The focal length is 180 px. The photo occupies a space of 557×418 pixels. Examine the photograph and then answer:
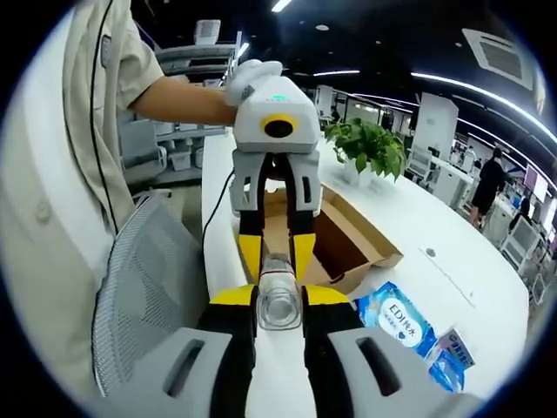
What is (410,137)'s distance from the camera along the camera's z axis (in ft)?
13.876

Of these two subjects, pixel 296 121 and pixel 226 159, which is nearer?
pixel 296 121

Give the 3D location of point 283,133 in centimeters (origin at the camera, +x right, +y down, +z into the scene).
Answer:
(0.3, -5.8, 13.9)

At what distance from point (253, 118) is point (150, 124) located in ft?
7.249

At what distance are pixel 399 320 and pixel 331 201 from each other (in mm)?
415

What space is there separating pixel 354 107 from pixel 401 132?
1888mm

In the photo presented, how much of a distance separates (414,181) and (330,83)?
491.0 centimetres

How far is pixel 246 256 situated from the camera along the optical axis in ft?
0.515

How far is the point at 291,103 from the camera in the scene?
119mm

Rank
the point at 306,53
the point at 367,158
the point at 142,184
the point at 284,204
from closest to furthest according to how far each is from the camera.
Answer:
the point at 284,204 < the point at 367,158 < the point at 142,184 < the point at 306,53

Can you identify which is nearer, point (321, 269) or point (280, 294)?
point (280, 294)

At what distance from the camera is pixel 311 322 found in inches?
2.64

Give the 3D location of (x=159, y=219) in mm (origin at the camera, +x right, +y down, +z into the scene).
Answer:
(-216, 24, 280)

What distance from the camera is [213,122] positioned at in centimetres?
25.5

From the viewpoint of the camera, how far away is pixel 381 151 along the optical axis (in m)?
0.615

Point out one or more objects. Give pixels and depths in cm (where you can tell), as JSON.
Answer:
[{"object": "white table", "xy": [452, 279]}, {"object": "open cardboard shoe box", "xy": [344, 244], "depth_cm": 33.3}]

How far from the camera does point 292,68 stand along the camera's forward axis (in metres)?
5.006

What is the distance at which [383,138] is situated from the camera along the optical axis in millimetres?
605
